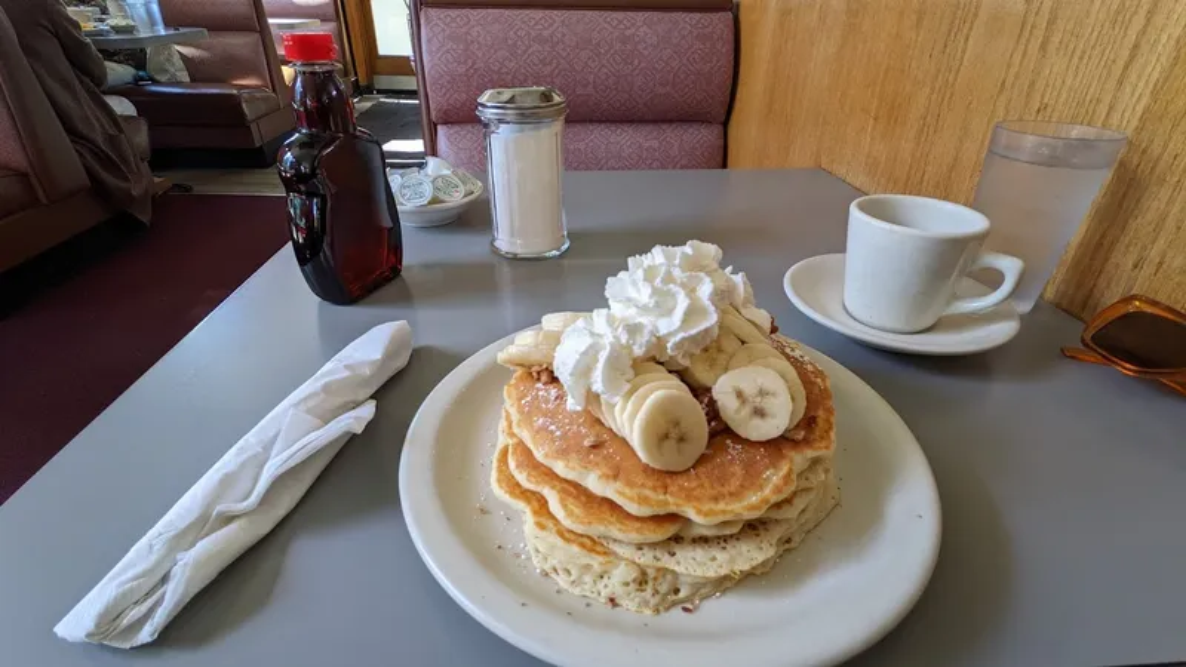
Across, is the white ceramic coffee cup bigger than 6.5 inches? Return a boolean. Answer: False
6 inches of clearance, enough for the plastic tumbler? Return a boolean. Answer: True
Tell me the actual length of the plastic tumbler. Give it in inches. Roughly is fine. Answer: Around 5 inches
